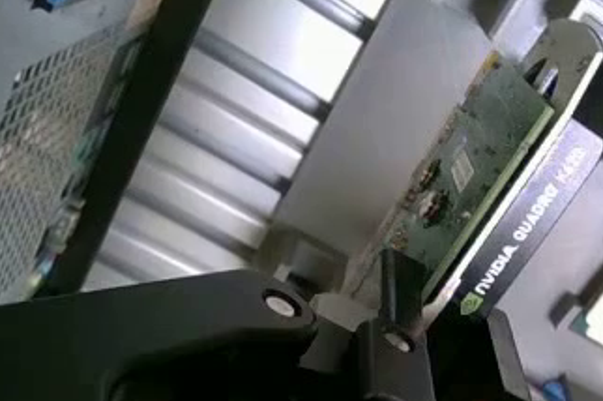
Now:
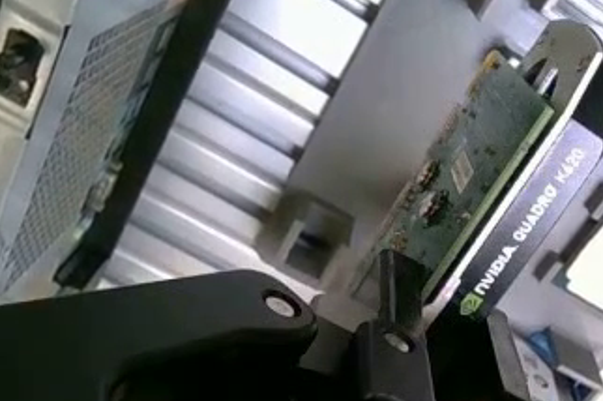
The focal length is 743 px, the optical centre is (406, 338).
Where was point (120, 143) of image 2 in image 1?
[82, 178]
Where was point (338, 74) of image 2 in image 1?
[329, 97]
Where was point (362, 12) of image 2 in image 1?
[356, 28]
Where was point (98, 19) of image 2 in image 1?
[20, 51]
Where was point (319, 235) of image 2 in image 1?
[309, 276]
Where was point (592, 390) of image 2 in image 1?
out of view
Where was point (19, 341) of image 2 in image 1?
on the gripper
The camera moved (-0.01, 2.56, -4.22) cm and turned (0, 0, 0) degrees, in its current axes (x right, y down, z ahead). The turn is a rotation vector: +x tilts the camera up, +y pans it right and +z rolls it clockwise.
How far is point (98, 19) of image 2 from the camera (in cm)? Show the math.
Same point in image 1: (20, 51)
Lens distortion: small
With the camera's turn undone = (20, 51) rotated by (0, 0, 0) degrees = (20, 51)
Parallax in x = 20 - 98 = -78 px
Pixels from centre = 20 - 406 = -386 px
Depth = (focal length * move right - pixels from centre * move ahead) / parallax = (743 * (-0.01) - (-386) * (-4.22)) / (-78) = (-7.43 - 1628.92) / (-78) = -1636.35 / (-78) = 21.0 cm
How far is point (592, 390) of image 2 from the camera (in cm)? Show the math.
Same point in image 1: out of view, so can't triangulate
Depth ≈ 41.3 cm
